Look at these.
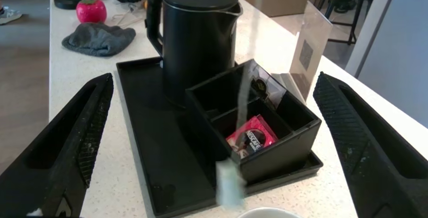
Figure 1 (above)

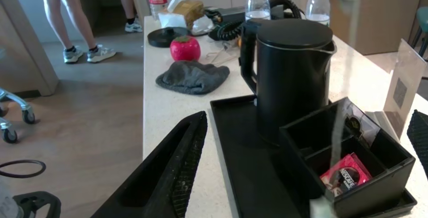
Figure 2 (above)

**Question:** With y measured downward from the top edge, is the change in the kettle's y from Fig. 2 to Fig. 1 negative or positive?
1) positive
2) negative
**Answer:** 2

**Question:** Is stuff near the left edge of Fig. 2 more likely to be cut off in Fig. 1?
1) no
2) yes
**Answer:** 2

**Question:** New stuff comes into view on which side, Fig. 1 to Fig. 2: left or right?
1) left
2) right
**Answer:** 1

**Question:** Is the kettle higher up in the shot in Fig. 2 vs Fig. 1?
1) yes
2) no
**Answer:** 2

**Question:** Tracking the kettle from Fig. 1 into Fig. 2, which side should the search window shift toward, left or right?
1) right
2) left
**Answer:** 1

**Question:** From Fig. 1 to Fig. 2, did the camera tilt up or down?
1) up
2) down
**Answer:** 1

